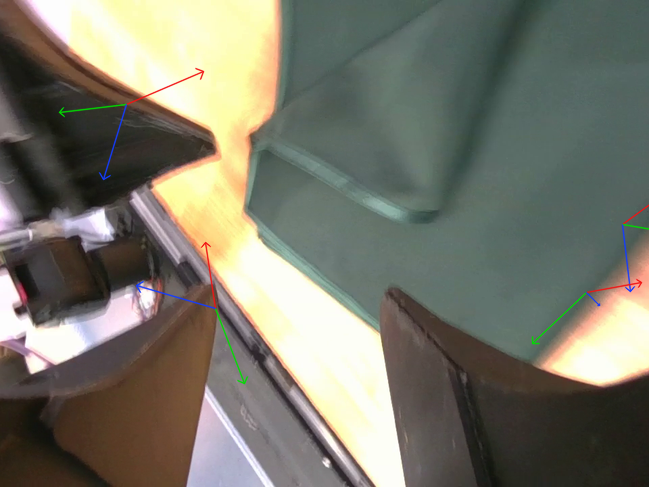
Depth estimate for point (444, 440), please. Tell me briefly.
Somewhere near 80 mm.

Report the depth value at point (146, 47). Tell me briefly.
About 406 mm.

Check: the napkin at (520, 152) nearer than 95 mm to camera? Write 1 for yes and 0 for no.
0

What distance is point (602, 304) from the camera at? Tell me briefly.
Around 217 mm.

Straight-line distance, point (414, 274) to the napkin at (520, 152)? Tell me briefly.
I'd say 98 mm.

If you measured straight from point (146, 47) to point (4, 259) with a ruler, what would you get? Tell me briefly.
About 245 mm.

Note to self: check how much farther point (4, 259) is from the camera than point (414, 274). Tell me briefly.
It's 114 mm farther away.

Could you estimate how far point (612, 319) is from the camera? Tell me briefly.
Maybe 217 mm.

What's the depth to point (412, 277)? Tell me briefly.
Point (412, 277) sits about 286 mm away.

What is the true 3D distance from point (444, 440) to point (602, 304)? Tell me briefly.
I get 177 mm.

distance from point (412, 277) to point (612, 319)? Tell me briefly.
About 108 mm, straight-line.

